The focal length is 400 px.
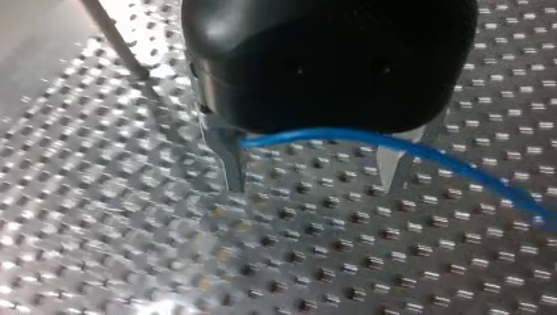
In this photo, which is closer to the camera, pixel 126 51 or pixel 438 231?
pixel 438 231

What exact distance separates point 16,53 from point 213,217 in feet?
0.742

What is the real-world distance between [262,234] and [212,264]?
3.5cm

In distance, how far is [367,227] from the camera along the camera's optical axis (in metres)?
0.240

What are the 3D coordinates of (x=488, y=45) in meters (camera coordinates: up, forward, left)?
(0.087, 0.280, -0.143)

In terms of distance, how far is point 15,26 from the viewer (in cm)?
33.7

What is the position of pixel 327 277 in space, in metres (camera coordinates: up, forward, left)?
(-0.062, 0.231, -0.026)

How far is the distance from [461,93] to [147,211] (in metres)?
0.222

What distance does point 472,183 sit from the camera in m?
0.243

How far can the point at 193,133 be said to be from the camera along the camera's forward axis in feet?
0.912

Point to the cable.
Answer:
[368,139]

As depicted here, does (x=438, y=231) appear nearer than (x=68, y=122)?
Yes

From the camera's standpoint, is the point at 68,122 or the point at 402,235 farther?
the point at 68,122

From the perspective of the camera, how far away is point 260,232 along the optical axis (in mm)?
245

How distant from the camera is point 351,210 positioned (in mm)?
245

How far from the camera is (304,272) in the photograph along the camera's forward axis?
23.4cm

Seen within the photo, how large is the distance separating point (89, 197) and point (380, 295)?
0.640 feet

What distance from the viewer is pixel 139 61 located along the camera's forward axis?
1.007 ft
